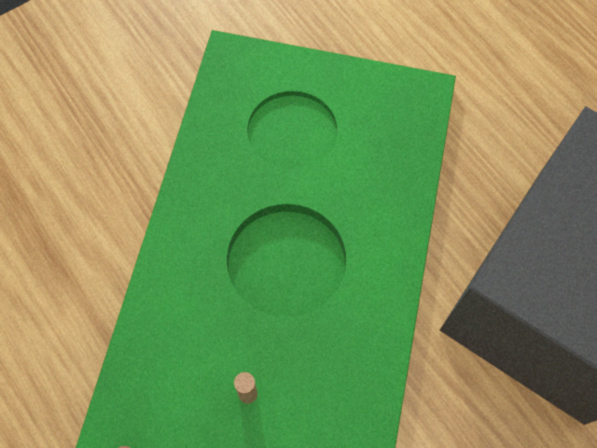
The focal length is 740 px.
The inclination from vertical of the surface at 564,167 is 90 degrees.
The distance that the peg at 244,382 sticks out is 0.9in.
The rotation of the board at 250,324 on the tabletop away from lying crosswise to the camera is 78 degrees.
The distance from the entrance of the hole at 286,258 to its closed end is 0.3in.
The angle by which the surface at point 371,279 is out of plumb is 90 degrees.
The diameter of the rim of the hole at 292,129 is 1.6in.
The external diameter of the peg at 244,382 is 0.3in.
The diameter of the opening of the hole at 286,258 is 1.9in.
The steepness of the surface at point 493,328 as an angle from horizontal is 90 degrees.
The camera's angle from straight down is 23 degrees.
